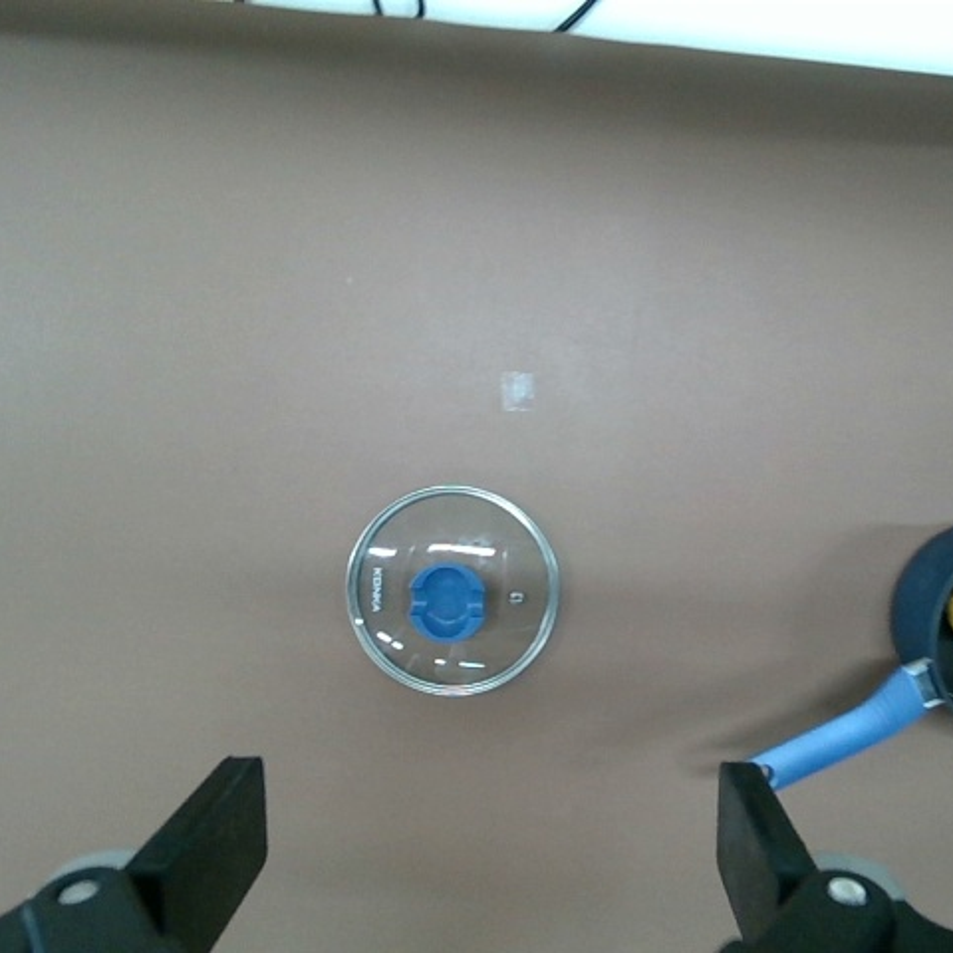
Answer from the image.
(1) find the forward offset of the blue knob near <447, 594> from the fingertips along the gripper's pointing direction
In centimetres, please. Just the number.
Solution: 40.9
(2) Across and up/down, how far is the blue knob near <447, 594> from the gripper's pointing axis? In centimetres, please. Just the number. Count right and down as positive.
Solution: -6.3, 5.6
